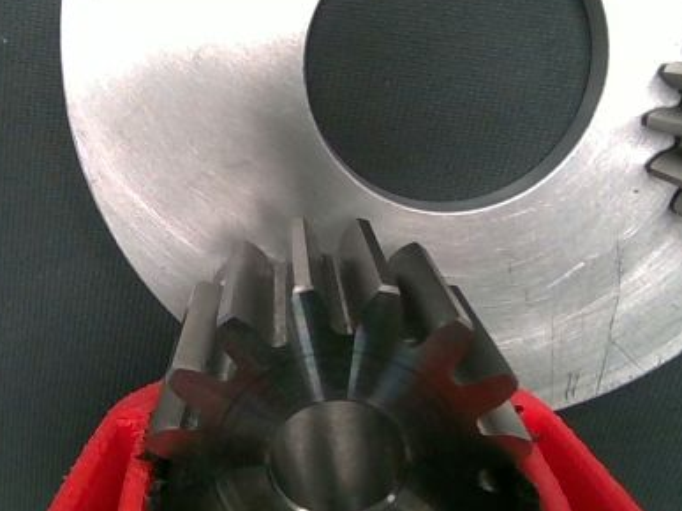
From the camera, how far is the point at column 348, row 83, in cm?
12.3 centimetres
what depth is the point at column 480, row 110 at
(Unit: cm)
12.5 centimetres
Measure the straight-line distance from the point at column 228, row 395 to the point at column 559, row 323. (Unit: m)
0.078 metres
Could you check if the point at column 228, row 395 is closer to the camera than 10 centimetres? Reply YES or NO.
YES
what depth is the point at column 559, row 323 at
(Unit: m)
0.131 metres
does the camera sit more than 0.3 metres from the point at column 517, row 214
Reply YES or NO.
NO
